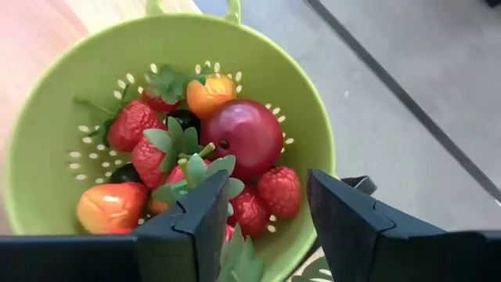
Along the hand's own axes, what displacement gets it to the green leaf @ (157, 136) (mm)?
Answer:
57 left, 11 up, 26 forward
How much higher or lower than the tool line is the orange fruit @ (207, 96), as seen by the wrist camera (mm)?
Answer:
26 up
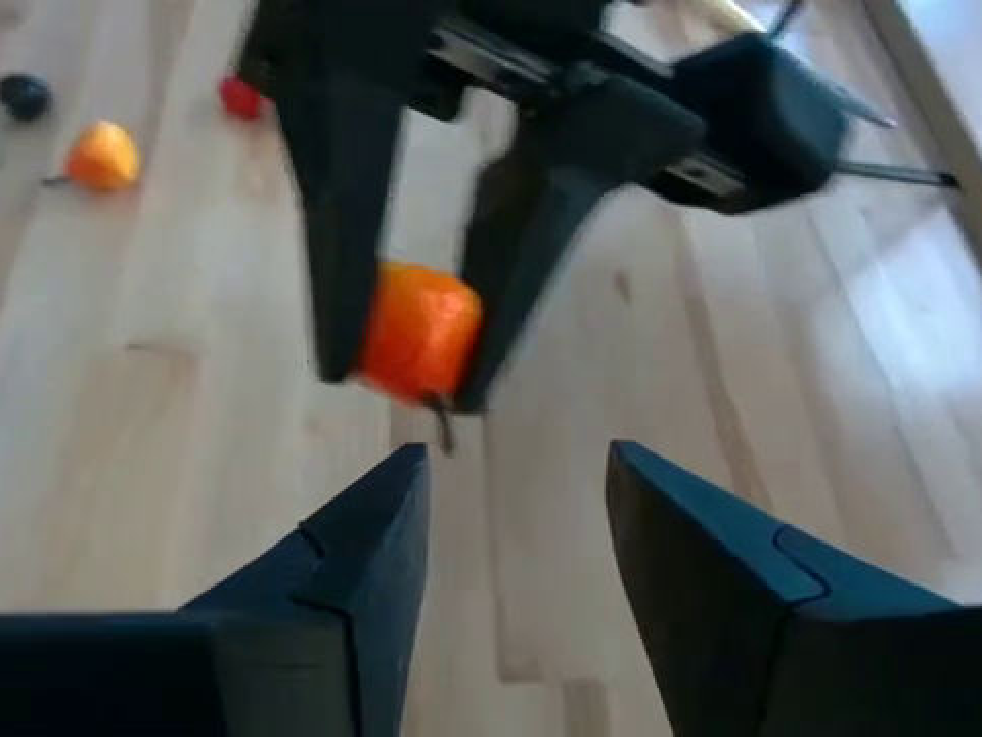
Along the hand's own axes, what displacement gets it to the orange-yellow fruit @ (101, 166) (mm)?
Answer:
191 left, 32 up, 244 forward
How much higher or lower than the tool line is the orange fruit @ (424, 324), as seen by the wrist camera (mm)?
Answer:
18 up
